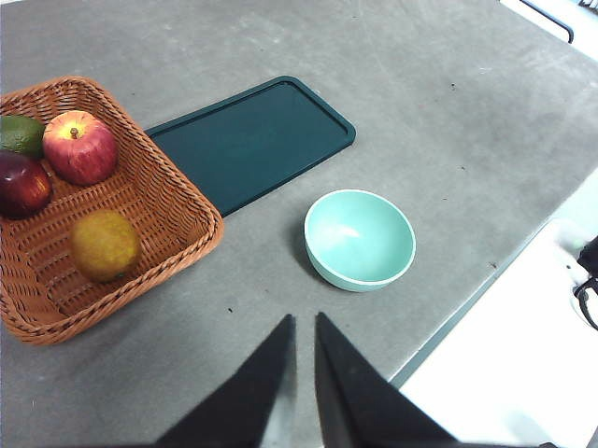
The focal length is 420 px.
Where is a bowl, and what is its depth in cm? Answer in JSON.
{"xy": [360, 238], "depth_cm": 51.1}
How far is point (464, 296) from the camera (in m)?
0.488
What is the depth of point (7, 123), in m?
0.439
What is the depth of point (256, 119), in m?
0.598
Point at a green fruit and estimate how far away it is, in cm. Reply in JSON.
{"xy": [21, 135], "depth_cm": 44.0}
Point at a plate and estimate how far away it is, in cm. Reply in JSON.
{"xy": [251, 139], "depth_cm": 57.3}
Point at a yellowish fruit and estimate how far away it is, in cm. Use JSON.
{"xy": [105, 245], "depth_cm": 38.8}
